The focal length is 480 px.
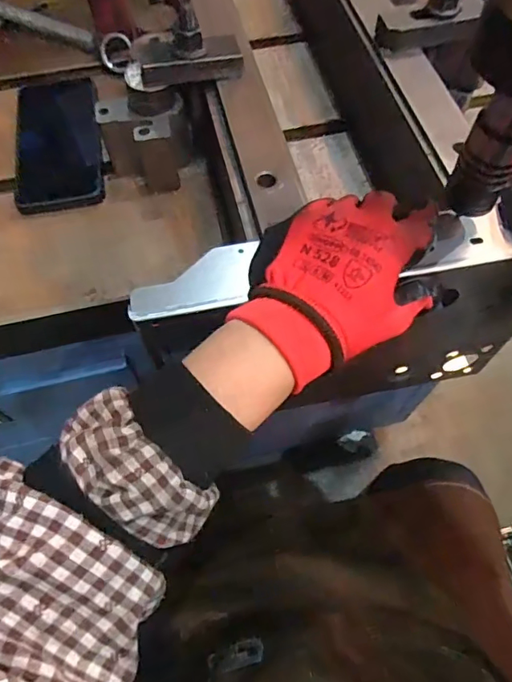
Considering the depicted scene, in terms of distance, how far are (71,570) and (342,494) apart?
961 mm

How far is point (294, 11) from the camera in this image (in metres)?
0.570

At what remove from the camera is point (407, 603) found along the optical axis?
46.3cm

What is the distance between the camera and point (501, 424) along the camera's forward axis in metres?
1.038

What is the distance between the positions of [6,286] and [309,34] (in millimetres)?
436

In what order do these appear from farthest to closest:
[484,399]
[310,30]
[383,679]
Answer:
1. [484,399]
2. [310,30]
3. [383,679]

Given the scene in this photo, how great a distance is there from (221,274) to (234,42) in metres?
0.209

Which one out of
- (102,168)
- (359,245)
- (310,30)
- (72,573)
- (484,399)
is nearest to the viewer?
(72,573)

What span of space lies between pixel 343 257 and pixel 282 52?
396mm

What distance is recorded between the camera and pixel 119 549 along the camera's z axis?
0.676ft

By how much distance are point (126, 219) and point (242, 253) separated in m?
0.167

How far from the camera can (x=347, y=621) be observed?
0.441m

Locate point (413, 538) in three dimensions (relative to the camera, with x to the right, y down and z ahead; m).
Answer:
(0.178, 0.224, 0.541)

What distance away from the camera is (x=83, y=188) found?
0.444m

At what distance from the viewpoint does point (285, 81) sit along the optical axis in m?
0.515

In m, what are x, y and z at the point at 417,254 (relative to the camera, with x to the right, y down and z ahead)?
(0.092, -0.049, 0.272)

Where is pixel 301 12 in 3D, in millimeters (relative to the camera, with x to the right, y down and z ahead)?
(53, -386, 561)

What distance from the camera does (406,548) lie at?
53.1cm

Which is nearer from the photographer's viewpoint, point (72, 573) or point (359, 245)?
point (72, 573)

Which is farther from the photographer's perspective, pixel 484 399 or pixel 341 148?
pixel 484 399

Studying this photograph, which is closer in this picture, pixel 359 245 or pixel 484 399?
pixel 359 245

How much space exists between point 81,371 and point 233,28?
1.151 feet

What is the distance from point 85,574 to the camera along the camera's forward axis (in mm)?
198
